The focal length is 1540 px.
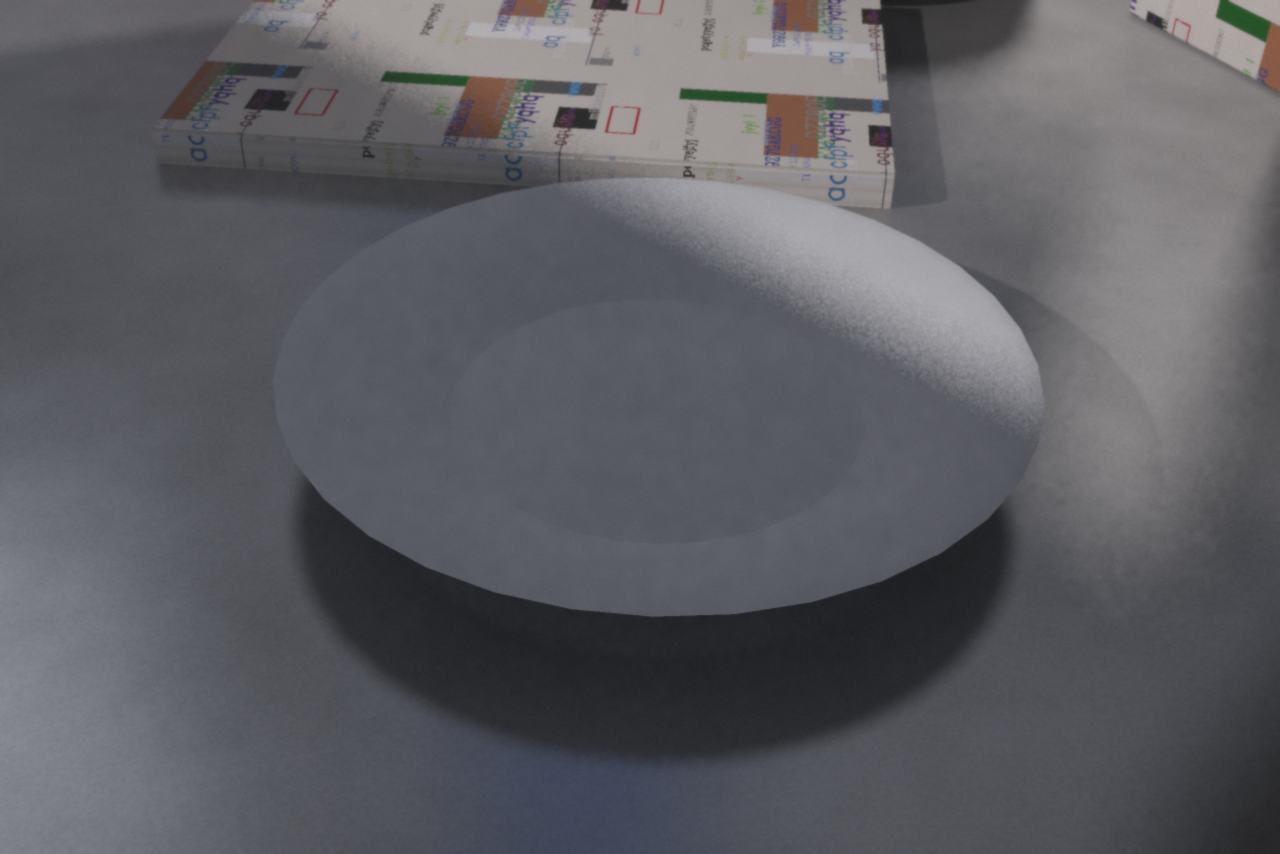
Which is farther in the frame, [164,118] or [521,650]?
[164,118]

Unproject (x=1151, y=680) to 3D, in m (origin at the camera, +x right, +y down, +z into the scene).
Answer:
(0.085, 0.042, 0.255)

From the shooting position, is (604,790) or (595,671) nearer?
(604,790)

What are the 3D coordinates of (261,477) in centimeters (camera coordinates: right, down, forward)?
(-7.2, 1.0, 29.3)

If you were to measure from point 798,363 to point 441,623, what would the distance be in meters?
0.100

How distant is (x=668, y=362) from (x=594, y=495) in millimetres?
46

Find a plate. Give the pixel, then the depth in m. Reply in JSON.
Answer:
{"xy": [658, 396], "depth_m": 0.310}

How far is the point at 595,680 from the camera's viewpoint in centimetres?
25.3

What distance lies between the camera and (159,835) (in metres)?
0.226

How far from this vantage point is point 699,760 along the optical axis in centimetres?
23.9

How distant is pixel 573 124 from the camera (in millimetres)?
398

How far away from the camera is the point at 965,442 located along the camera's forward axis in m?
0.285

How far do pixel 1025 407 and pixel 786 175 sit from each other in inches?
4.58

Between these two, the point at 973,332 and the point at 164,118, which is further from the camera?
the point at 164,118

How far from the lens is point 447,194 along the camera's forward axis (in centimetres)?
38.6

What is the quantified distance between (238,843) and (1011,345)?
172 millimetres

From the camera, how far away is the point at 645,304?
13.32 inches

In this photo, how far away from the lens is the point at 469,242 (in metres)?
0.339
